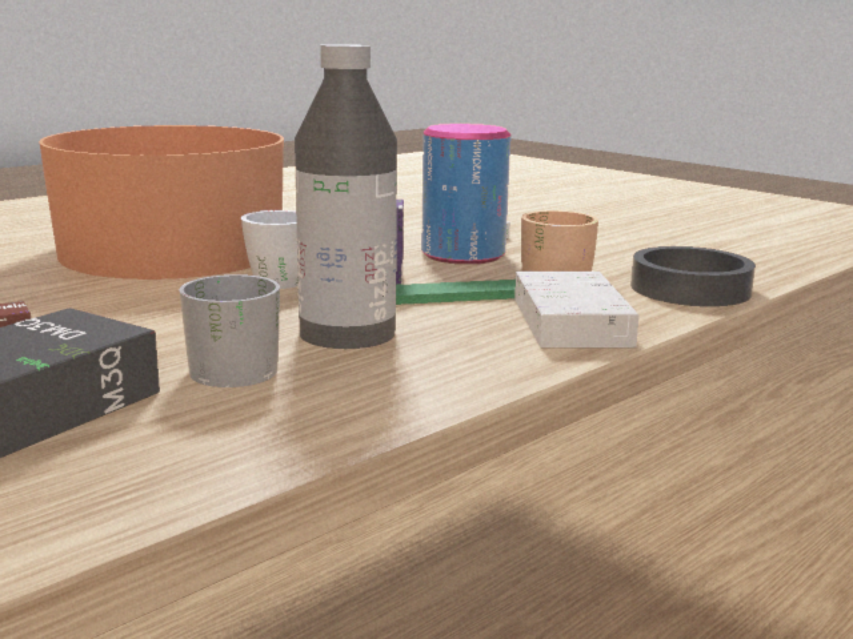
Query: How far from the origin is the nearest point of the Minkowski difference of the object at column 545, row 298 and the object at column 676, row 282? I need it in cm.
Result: 4.0
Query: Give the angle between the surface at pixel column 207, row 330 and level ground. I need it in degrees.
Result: 87
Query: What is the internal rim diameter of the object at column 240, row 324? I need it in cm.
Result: 5.2
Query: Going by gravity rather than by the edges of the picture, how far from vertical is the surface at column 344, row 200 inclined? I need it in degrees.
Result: 0
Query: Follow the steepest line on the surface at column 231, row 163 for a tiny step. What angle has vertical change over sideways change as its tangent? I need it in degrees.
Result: 88
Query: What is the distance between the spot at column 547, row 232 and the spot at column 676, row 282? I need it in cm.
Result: 10.4
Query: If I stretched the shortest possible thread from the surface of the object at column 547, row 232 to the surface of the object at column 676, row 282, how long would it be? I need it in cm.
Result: 3.0
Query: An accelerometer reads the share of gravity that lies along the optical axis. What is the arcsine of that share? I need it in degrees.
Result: 18
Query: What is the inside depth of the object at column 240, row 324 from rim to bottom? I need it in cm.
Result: 4.8
